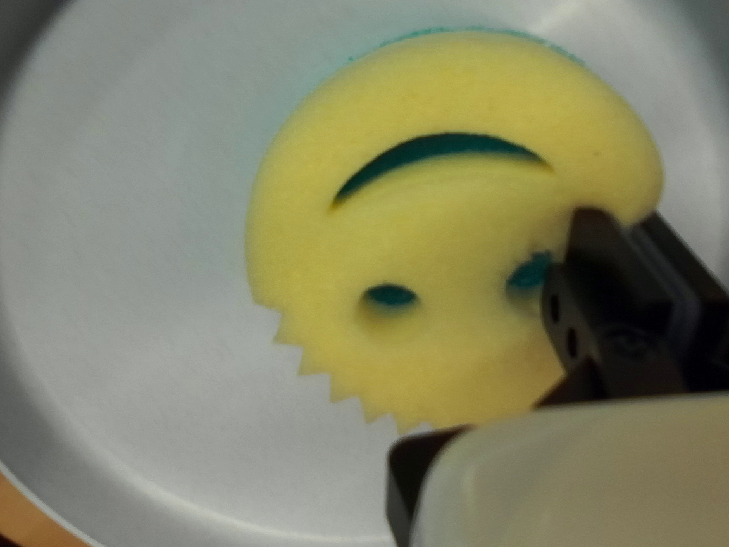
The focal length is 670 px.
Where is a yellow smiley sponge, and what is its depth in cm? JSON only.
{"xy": [443, 246], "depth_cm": 15.2}
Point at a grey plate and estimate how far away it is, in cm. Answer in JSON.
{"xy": [119, 216], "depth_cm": 19.6}
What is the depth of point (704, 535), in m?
0.063
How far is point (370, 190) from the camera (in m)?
0.148
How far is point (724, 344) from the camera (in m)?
0.113
